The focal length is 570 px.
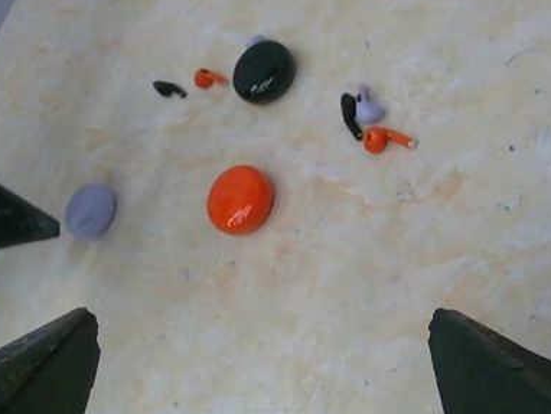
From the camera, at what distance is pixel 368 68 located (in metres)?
0.384

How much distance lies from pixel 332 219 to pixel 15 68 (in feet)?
1.698

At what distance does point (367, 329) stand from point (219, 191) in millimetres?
142

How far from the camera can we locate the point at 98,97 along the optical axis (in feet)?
1.845

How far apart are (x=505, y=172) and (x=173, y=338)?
0.242m

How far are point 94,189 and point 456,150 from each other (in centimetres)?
30.4

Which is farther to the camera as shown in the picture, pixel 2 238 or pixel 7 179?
pixel 7 179

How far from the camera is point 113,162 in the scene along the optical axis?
51.0 centimetres

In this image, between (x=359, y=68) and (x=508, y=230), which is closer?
(x=508, y=230)

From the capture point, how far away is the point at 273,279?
0.364 m

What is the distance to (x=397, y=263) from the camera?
320mm

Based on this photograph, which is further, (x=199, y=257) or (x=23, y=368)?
(x=199, y=257)

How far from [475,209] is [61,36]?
0.532m

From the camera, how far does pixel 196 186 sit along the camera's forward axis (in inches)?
17.18

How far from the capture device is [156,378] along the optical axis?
0.388 metres

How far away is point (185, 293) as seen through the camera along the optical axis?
0.403 meters

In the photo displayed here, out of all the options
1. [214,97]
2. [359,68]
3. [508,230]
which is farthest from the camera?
[214,97]

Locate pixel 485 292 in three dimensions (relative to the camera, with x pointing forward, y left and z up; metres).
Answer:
(0.286, -0.108, -0.044)

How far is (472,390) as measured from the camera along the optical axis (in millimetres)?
116

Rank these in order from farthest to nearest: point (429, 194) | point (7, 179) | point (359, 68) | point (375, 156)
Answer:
point (7, 179)
point (359, 68)
point (375, 156)
point (429, 194)

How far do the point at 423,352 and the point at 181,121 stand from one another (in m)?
0.283

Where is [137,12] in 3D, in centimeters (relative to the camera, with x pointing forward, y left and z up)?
(57.8, 13.7, 19.4)

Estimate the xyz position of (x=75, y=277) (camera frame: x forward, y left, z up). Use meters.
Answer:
(0.481, 0.170, -0.061)
